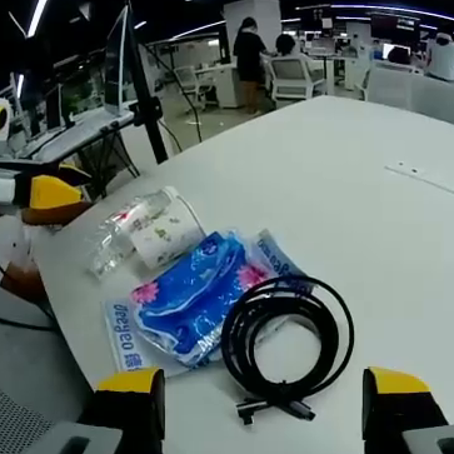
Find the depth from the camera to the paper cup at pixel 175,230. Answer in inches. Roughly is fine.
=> The paper cup at pixel 175,230 sits about 12in away.
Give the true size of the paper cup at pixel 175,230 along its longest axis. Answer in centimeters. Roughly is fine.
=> Roughly 8cm.
